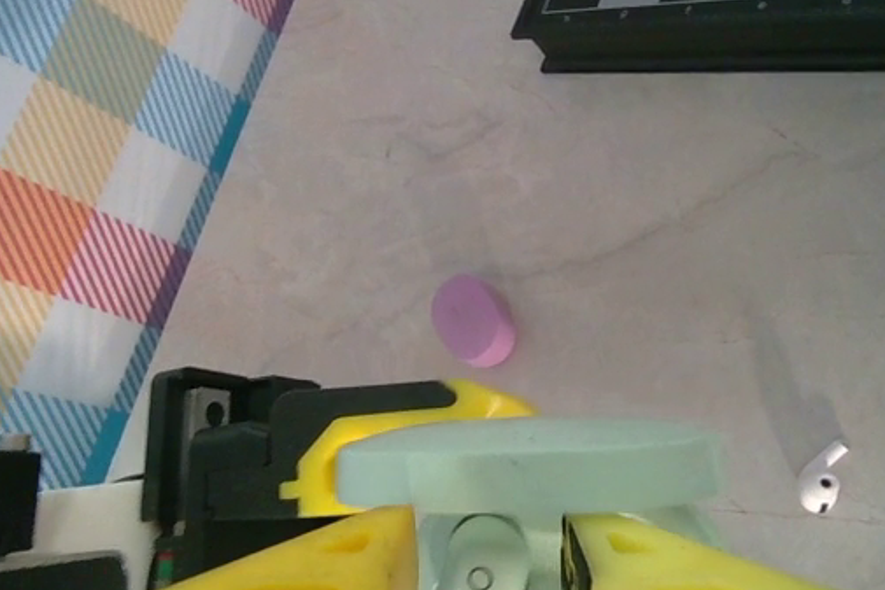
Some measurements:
The white earbud at [819, 485] lies roughly 237 millimetres from the fingertips.
The lateral move that lines the hand up with the pink disc is 6 millimetres to the left.
The camera depth at the pink disc is 402 millimetres.
